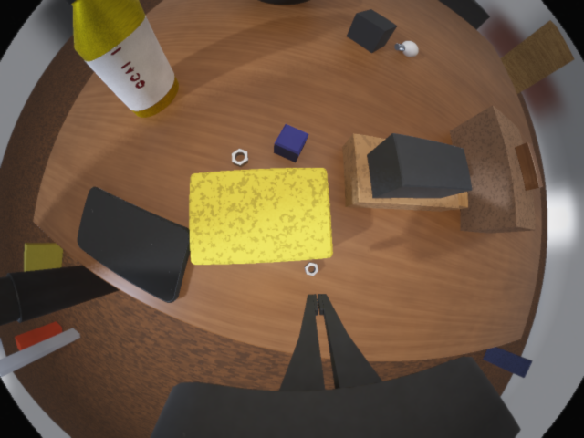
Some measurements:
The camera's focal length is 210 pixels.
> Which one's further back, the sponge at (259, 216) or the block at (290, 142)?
The block is more distant.
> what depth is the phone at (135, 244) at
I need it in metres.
The phone at (135, 244) sits about 0.142 m away.
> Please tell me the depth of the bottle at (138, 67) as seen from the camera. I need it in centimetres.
It's 9.9 cm away.
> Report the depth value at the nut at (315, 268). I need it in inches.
I'd say 6.4 in.
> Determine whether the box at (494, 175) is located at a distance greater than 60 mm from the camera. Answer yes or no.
Yes
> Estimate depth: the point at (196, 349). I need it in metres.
It's 0.931 m away.
